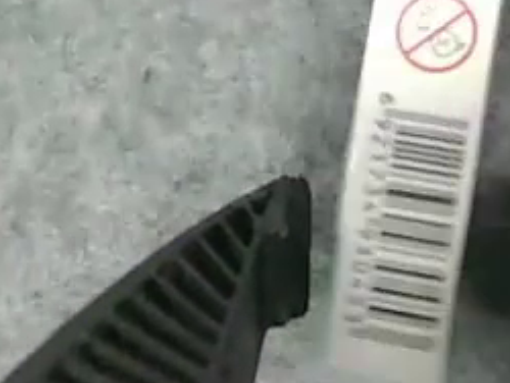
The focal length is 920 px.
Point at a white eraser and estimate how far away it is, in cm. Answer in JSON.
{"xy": [429, 100], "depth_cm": 10.9}
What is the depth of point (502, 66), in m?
0.124
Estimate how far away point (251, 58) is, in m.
0.129
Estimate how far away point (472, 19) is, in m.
0.109
